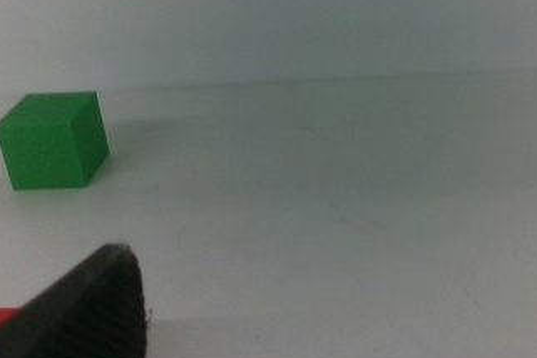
How far do I need to slide sideways to line up with the green cube at pixel [51, 141]?
Left 0.195 meters
Advance the TCP 0.2 meters along its approach direction: would it remain short of the green cube at pixel [51, 141]?
Yes
